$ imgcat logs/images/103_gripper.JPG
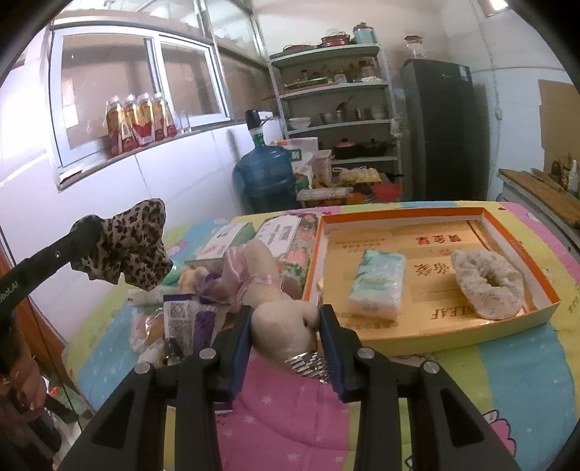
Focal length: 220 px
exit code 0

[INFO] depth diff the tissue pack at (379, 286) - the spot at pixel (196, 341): 3 cm.
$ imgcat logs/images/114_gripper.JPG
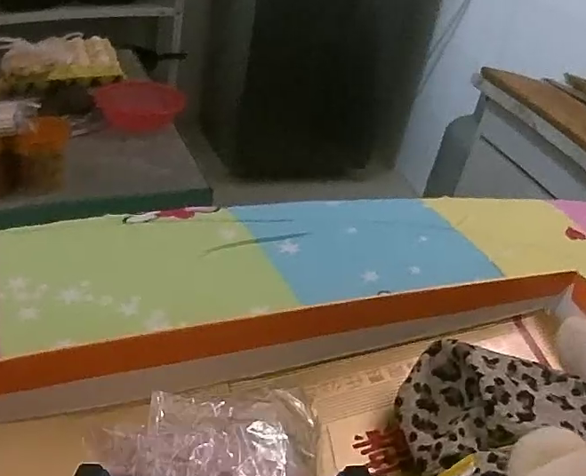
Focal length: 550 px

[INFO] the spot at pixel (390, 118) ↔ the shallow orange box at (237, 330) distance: 203 cm.
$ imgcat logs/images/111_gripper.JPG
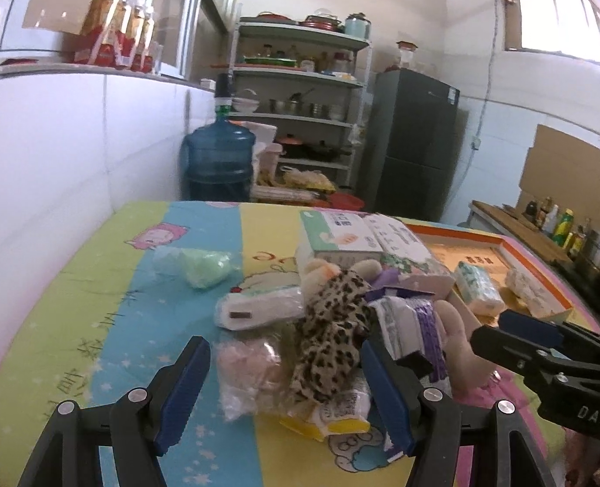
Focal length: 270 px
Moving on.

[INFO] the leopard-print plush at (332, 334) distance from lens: 13 cm.
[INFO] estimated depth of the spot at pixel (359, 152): 221 cm.
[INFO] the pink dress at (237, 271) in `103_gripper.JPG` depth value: 13 cm.
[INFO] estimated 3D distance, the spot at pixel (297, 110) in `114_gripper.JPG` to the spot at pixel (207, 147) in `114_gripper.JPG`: 40 cm.
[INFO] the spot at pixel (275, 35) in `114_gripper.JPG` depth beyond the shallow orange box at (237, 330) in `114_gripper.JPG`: 151 cm.
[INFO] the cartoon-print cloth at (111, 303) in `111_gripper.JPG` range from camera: 22 cm.
